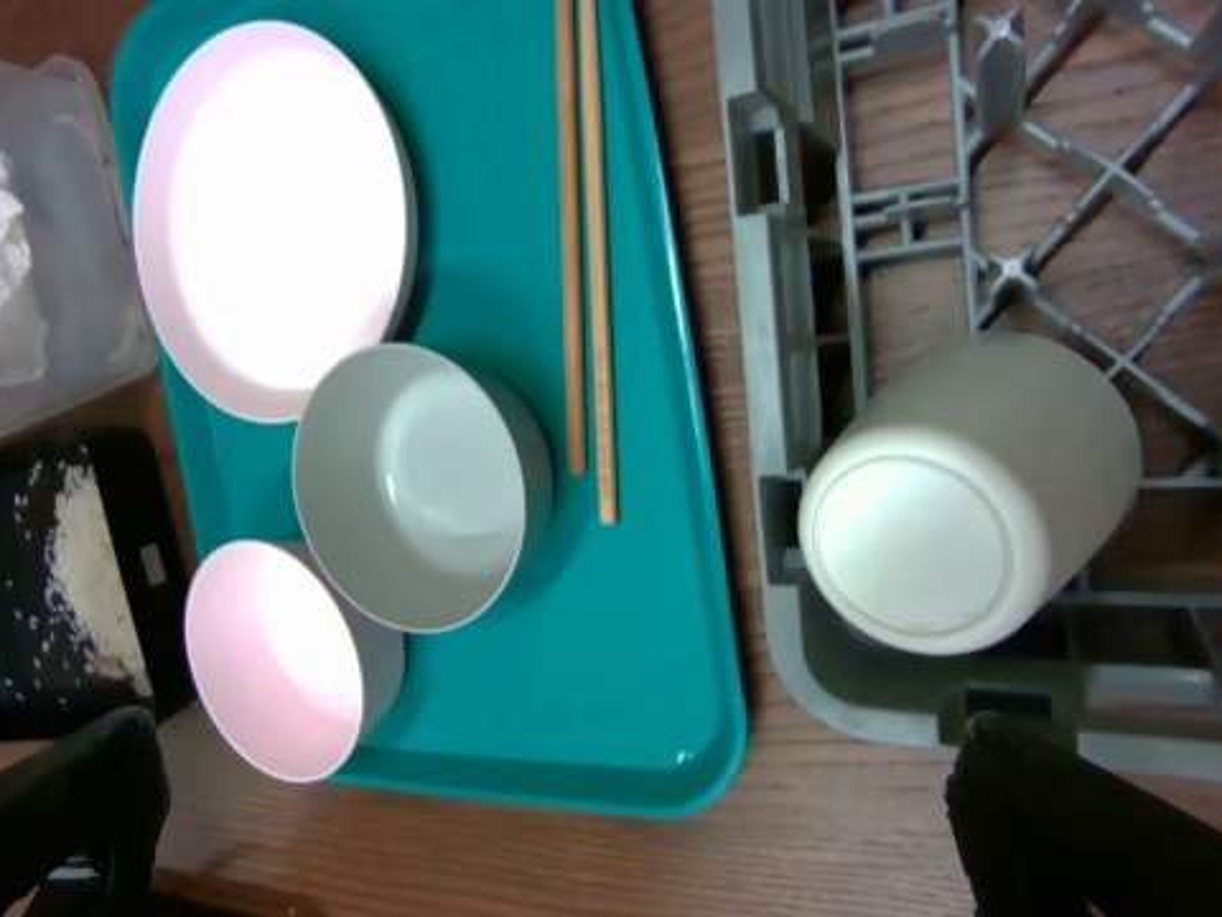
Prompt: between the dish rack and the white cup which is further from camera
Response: the dish rack

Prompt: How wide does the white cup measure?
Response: 0.059 m

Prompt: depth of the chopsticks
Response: 0.328 m

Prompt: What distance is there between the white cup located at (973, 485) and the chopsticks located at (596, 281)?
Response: 0.186 m

